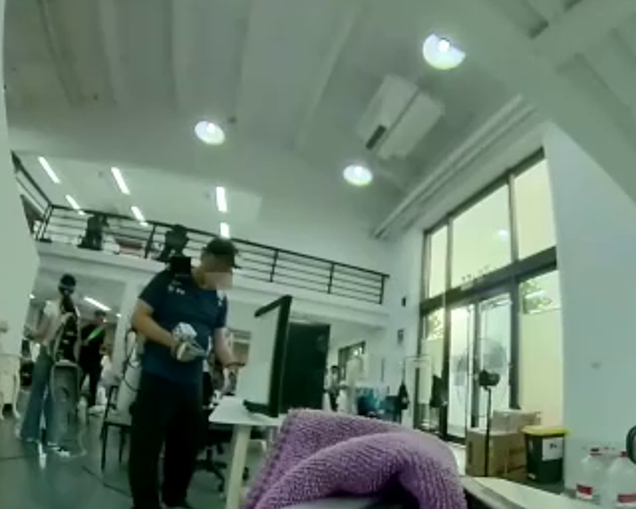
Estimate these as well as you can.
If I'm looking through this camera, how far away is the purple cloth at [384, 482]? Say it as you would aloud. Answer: Seven centimetres.
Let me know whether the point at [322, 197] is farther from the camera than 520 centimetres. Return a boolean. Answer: True
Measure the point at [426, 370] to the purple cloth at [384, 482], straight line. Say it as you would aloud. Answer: Five hundred thirty-two centimetres.
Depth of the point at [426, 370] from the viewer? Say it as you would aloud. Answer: Four hundred seventy centimetres.
